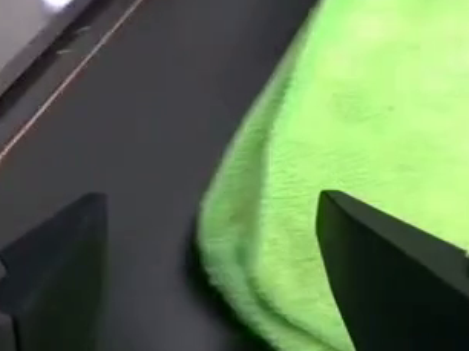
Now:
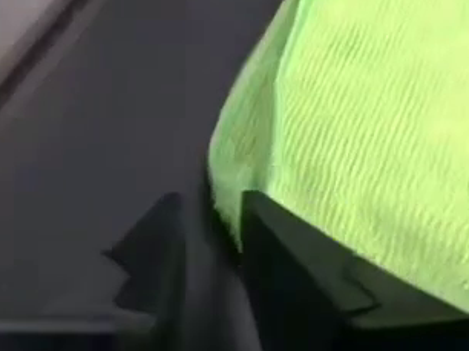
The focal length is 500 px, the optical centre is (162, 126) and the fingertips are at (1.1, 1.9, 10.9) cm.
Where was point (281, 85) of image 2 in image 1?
[279, 144]
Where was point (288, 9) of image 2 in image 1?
[289, 64]
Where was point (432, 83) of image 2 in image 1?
[431, 156]
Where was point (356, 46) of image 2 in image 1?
[355, 112]
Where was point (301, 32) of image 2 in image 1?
[301, 91]
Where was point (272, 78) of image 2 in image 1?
[271, 137]
